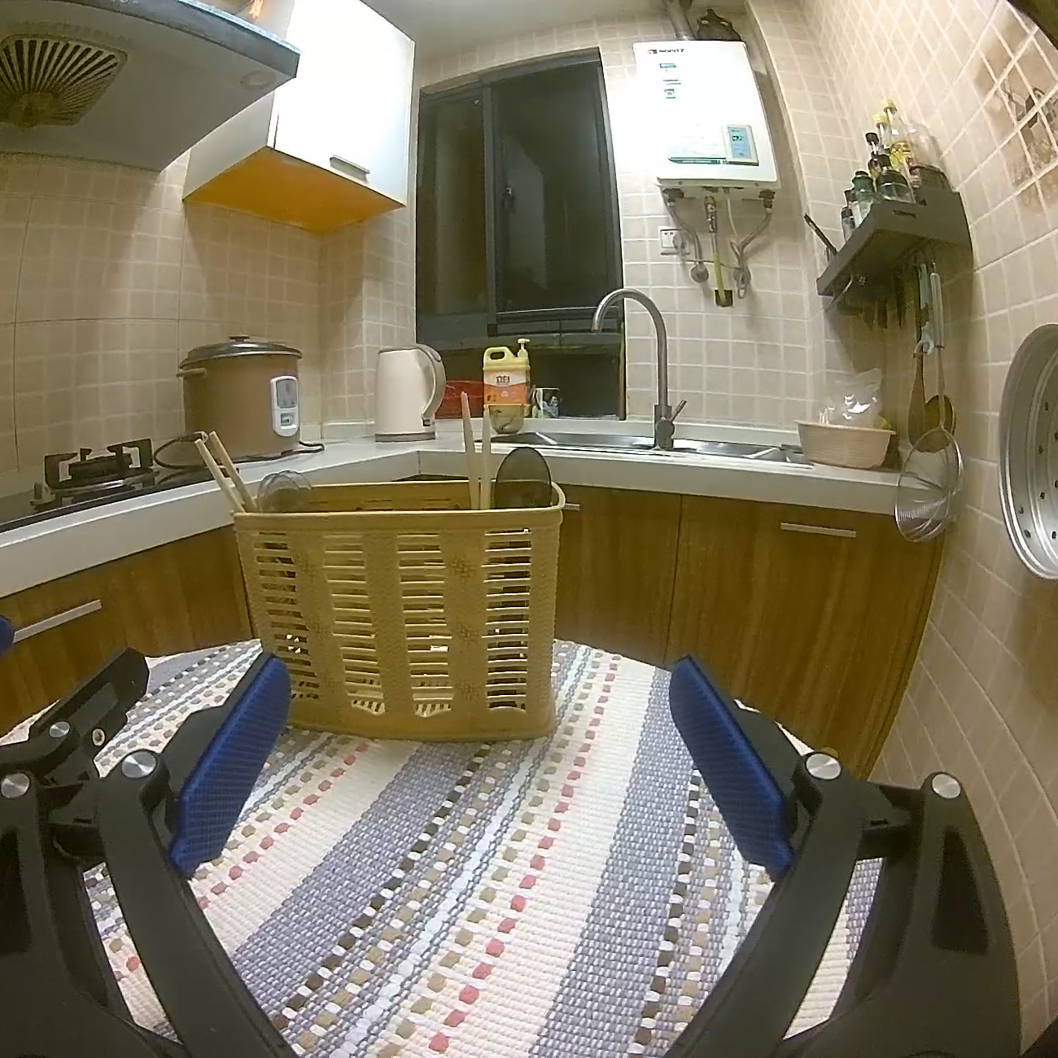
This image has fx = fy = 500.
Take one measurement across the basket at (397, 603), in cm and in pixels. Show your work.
Physical size ≈ 16.4 cm
Opposite edges: (398, 483), (398, 738)
Apparent size = 738 - 483 = 255 px
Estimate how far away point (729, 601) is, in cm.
81.3
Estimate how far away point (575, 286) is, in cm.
140.7
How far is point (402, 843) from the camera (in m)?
0.214
